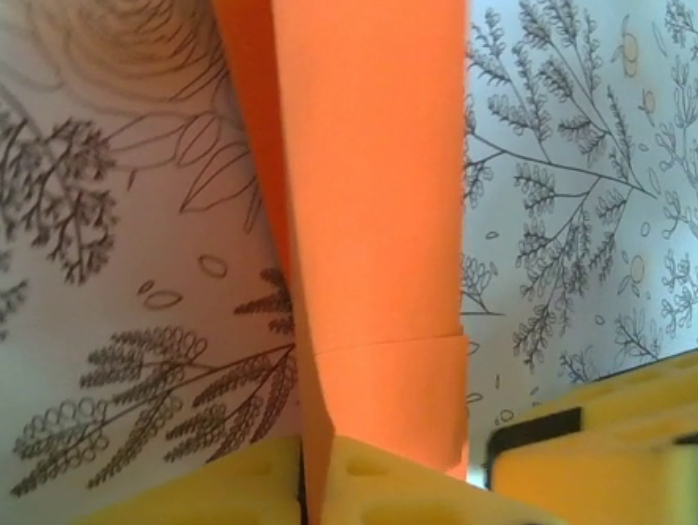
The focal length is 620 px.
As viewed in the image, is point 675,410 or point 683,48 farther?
point 683,48

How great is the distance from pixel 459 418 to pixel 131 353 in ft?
0.245

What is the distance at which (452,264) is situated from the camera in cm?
13.3

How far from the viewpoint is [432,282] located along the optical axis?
0.129 metres

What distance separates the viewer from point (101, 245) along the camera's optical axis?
0.287ft

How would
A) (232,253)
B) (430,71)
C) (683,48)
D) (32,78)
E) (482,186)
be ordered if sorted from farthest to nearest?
(683,48), (482,186), (430,71), (232,253), (32,78)

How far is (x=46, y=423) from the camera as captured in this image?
8.3 cm

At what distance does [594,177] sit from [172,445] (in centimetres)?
14.3

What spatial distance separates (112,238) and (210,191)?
0.72 inches

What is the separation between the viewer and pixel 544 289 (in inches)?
6.57

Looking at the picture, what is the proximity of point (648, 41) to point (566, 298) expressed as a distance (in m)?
0.096

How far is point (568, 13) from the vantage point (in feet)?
0.562

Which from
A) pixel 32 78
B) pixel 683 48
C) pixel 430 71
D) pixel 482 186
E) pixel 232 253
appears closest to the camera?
pixel 32 78

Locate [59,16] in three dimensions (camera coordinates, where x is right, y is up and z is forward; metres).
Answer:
(-0.041, 0.035, 0.082)

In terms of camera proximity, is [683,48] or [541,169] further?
[683,48]

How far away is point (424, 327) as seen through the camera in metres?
0.128

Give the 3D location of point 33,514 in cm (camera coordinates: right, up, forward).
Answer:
(-4.4, -3.5, 8.3)

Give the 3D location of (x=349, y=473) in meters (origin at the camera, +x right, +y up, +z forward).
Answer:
(0.000, -0.027, 0.079)

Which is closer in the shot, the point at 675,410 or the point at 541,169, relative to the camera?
the point at 675,410

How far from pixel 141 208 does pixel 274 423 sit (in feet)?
0.148

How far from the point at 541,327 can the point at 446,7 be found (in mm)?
85

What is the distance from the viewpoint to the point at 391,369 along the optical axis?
0.122 m

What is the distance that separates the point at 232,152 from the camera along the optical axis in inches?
4.01
